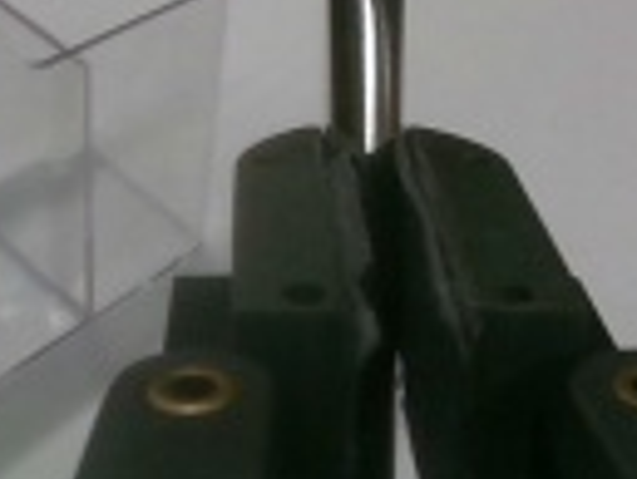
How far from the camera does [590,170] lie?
1.102 feet

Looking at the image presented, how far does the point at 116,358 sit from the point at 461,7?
0.662 feet

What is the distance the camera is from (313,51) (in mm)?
362

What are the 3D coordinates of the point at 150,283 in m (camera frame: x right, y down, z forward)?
(-0.044, 0.011, 0.278)

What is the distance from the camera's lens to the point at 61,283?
0.246 meters

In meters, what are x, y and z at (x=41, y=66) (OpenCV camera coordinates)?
(-0.053, -0.033, 0.200)

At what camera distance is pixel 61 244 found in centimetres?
23.7

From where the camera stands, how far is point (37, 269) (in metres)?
0.235

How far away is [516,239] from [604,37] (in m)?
0.324

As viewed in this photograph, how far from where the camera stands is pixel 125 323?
0.884 feet

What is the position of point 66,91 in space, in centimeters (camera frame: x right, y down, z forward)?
(-5.0, -2.9, 20.9)

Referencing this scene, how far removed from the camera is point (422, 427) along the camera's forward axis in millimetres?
89

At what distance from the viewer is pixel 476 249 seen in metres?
0.086

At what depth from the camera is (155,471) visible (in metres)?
0.064
